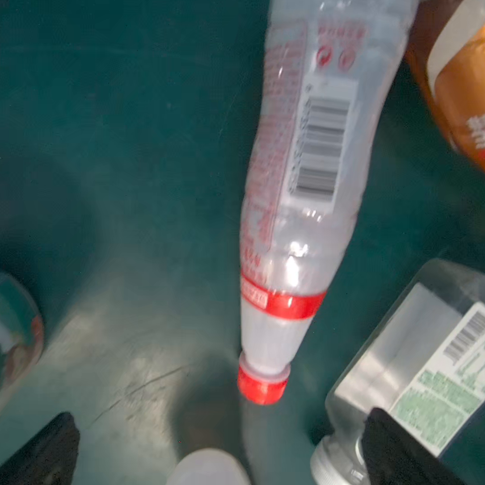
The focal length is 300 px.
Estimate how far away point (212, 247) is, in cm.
18.3
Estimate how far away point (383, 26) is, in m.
0.105
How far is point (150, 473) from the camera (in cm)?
22.0
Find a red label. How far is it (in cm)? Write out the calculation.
Position in the image: (293, 308)
Opposite edges: (241, 291), (318, 308)
Size in the image = √((318 - 241)² + (308 - 291)²) = 79 px
Real size ≈ 3.9 cm
Distance = focal length · real size / size in the image = 300 · 3.9 / 79 = 14.8 cm
